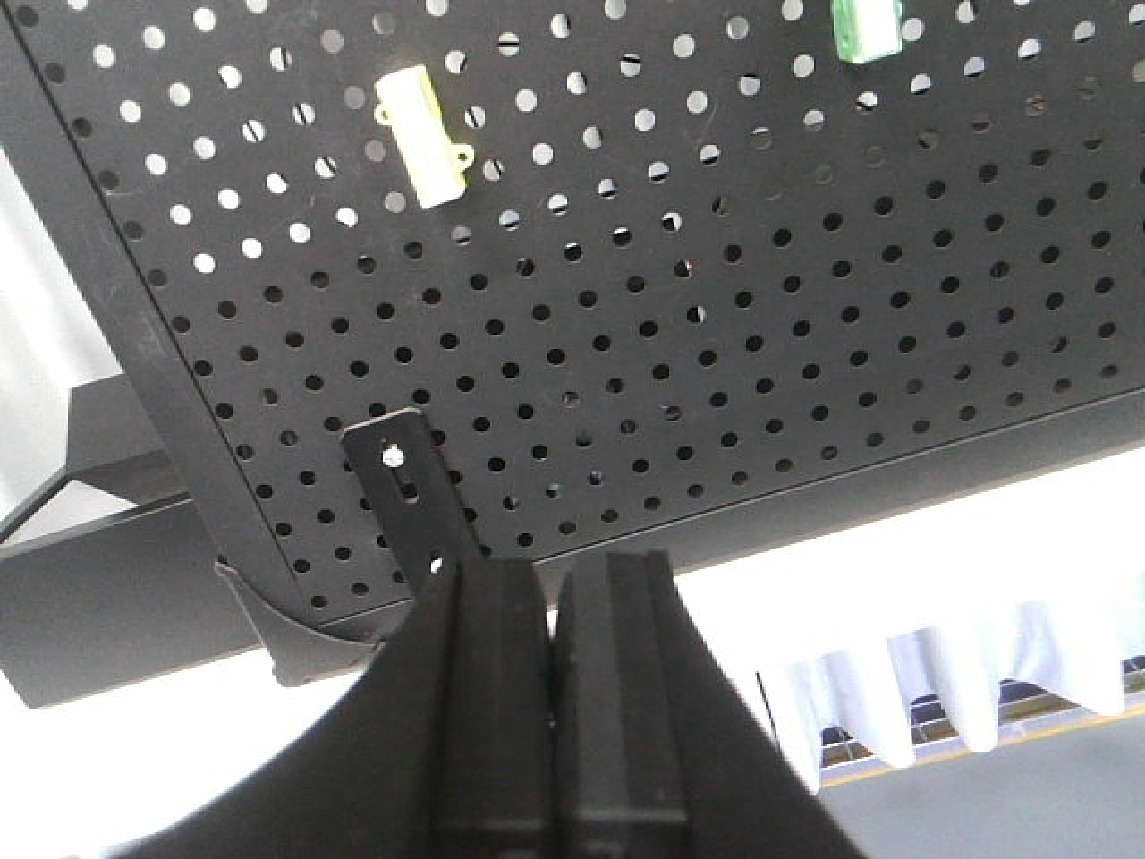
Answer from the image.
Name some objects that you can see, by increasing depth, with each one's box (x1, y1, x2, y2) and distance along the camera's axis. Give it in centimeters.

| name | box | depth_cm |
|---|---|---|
| black metal bracket | [116, 555, 861, 859] | 7.8 |
| yellow plastic clip | [376, 64, 474, 209] | 24.0 |
| black perforated metal panel | [7, 0, 1145, 623] | 27.3 |
| black metal bracket | [342, 408, 481, 594] | 29.7 |
| black metal bracket | [215, 562, 377, 685] | 32.8 |
| black metal bracket | [0, 374, 184, 544] | 34.7 |

